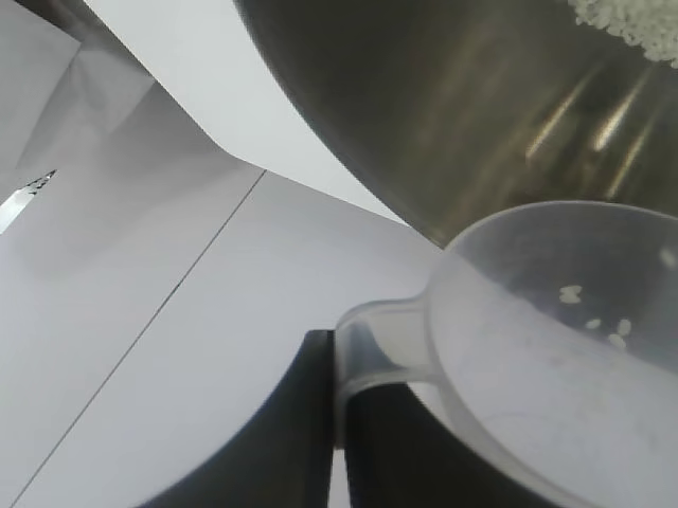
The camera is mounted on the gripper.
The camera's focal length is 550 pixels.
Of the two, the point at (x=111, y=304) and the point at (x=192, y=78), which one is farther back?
point at (x=111, y=304)
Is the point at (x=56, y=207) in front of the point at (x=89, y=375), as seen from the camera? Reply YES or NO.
NO
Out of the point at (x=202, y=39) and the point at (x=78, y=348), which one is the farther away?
point at (x=78, y=348)
